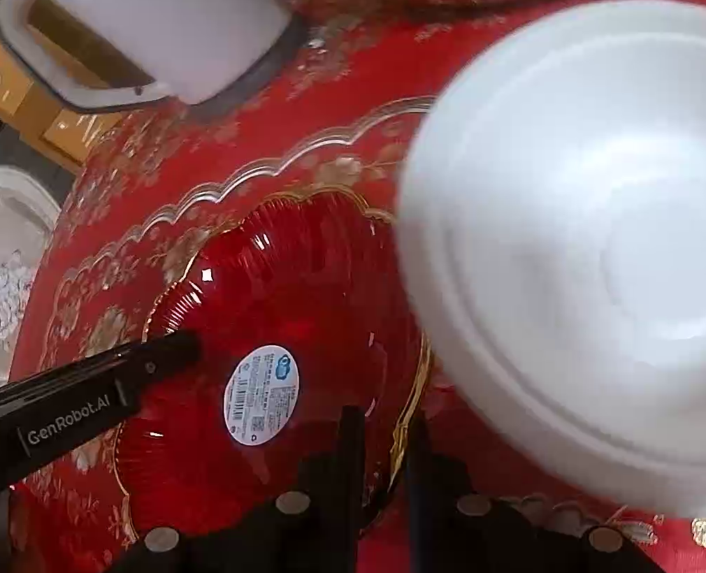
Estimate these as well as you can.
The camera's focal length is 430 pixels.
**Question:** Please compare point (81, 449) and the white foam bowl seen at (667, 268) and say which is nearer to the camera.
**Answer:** the white foam bowl seen at (667, 268)

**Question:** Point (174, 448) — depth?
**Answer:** about 163 mm

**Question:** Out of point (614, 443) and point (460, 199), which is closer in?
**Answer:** point (614, 443)

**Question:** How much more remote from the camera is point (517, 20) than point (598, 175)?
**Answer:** about 72 mm

